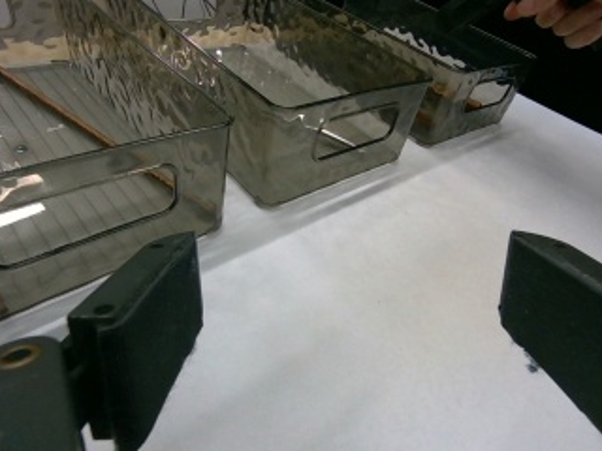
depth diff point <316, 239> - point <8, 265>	4 inches
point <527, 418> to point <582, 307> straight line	6 inches
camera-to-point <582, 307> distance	3 inches
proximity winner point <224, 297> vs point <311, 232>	point <224, 297>
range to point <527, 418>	8 inches
